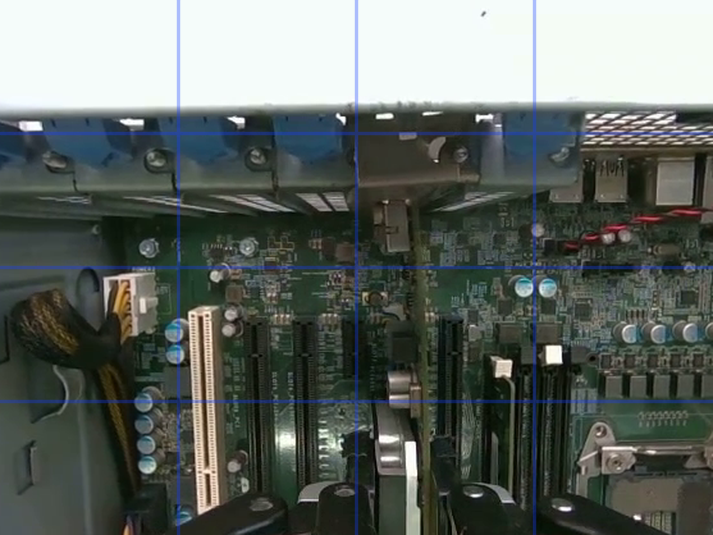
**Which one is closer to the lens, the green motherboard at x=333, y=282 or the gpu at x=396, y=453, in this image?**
I'd say the gpu.

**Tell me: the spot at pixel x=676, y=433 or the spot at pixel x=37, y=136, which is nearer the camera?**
The spot at pixel x=37, y=136, I think.

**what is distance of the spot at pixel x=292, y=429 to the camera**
9in from the camera.

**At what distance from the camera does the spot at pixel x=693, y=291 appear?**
8in from the camera.

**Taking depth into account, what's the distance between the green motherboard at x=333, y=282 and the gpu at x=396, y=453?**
Around 4in.

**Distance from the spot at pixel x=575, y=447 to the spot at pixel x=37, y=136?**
Best guess: 9in.

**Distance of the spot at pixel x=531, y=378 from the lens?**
Somewhere near 8in.

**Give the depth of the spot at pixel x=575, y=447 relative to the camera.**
Roughly 9in from the viewpoint.

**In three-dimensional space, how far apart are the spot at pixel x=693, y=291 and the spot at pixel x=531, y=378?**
I'd say 3in.

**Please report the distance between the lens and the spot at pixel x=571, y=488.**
I'd say 9in.

